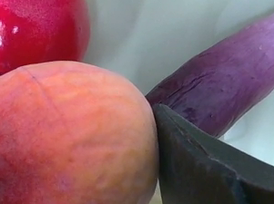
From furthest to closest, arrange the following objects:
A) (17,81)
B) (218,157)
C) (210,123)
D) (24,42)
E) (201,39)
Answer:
(201,39)
(210,123)
(24,42)
(17,81)
(218,157)

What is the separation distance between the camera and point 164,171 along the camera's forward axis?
135 millimetres

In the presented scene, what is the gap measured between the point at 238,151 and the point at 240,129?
0.137 metres

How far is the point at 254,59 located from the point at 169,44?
0.187 feet

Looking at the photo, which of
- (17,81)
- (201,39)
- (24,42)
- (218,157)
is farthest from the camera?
(201,39)

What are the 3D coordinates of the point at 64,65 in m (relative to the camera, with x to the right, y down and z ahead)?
(-0.026, -0.013, 0.125)

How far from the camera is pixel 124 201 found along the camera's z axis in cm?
11.5

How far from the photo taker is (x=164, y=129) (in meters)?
0.130

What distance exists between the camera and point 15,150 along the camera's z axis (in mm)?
107

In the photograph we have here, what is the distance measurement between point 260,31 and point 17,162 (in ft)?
0.477

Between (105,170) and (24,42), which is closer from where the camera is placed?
(105,170)

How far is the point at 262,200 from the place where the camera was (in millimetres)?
68

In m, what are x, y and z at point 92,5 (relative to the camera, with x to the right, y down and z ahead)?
(-0.030, -0.065, 0.231)

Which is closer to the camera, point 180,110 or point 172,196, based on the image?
point 172,196

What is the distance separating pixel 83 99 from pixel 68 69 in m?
0.015

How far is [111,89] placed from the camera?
0.399ft

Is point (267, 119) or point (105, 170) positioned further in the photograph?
point (267, 119)

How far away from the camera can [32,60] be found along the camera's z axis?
0.564ft

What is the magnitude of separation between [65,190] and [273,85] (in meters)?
0.135

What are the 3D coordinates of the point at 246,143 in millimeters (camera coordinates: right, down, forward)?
(66, 25, 234)

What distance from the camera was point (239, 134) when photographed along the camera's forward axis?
234mm

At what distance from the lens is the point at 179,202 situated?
0.116 metres
